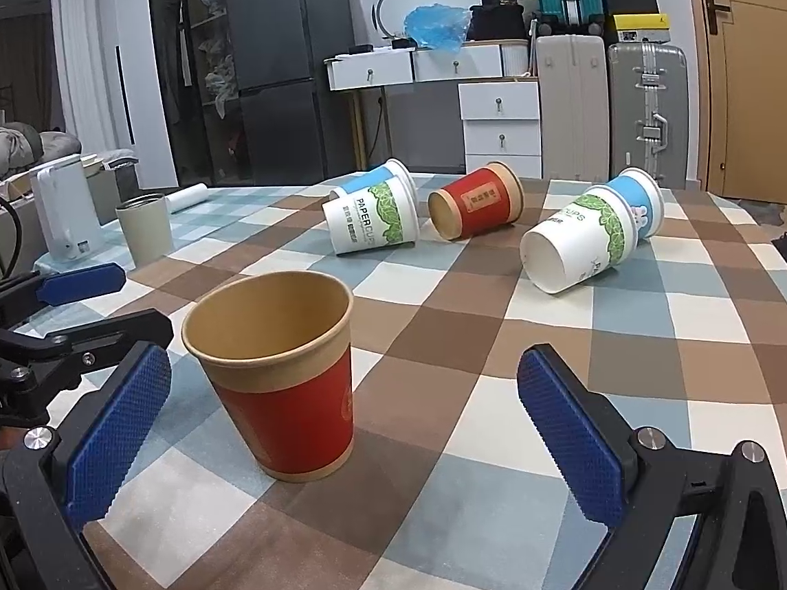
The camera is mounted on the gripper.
[request] Check this for me: is the red cup located at (486,199) narrower than 100 millimeters? Answer in JSON.
[reply] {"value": true}
[request] Move the red-and-kraft paper cup located at (269,338), not the camera: which way, horizontally, gets it centred in the image? Answer in JSON.
[reply] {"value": "right"}
[request] In the photo, is the red-and-kraft paper cup located at (269,338) right or left of the red cup located at (486,199)? Answer in JSON.
[reply] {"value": "left"}
[request] to bring the red cup located at (486,199) to the red-and-kraft paper cup located at (269,338), closer to camera or farther from camera? Answer in JSON.
[reply] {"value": "closer"}
[request] As seen in the frame, should the red cup located at (486,199) be carried up or down to reach the red-and-kraft paper cup located at (269,338)? Answer in JSON.
[reply] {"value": "down"}
